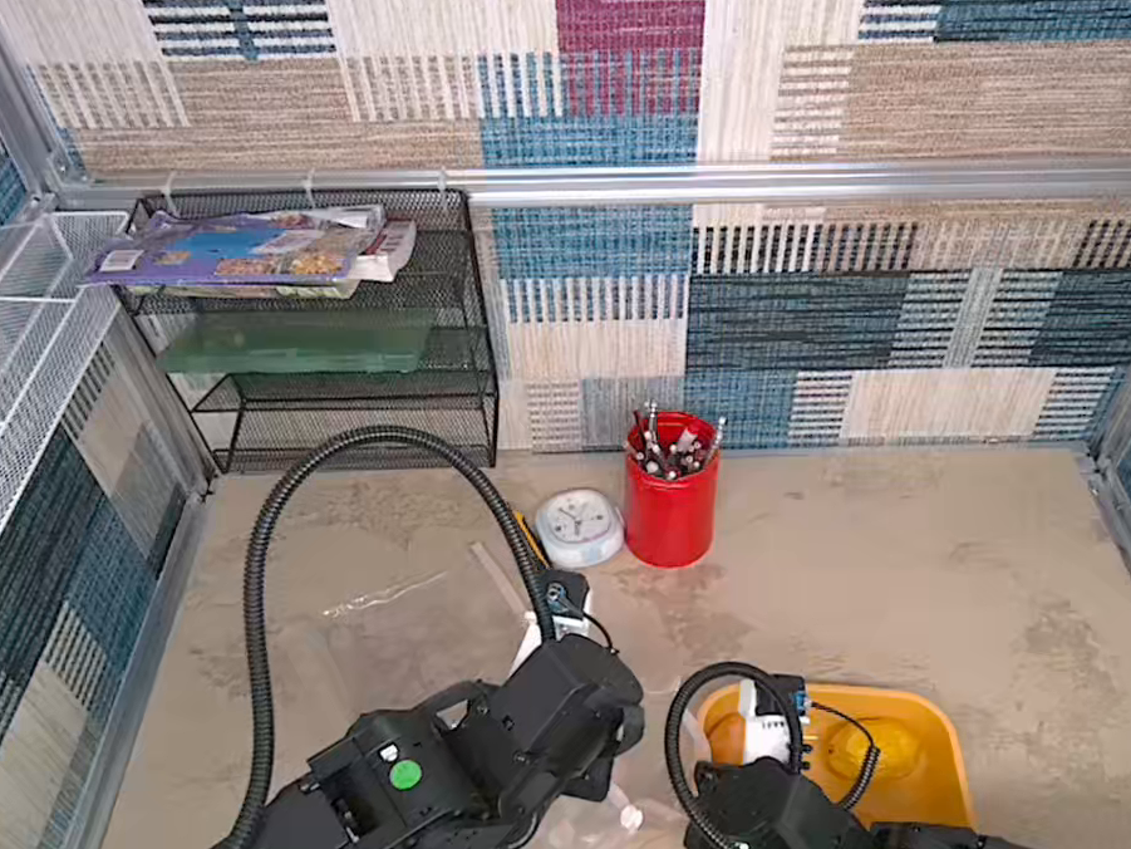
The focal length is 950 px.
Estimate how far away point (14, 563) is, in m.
0.898
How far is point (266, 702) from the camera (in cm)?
48.5
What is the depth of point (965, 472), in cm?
122.2
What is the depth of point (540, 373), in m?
1.167
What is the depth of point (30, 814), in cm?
91.6
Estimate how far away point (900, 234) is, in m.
1.040
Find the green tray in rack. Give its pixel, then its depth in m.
(249, 339), 1.001 m
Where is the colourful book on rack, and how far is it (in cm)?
(290, 250), 83.3 cm
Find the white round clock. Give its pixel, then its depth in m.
(574, 529), 1.116 m
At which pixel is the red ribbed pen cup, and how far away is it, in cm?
(669, 508), 110.5 cm
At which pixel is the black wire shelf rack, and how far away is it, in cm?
(315, 330), 105.8 cm
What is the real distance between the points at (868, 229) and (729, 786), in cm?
67.5
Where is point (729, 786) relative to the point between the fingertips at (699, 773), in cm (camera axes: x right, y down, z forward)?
0.4, -3.5, -18.8
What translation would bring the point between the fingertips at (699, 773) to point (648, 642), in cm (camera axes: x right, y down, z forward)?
-3.6, -8.5, 27.3
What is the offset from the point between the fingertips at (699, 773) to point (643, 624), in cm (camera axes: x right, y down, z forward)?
-4.1, -10.5, 27.1
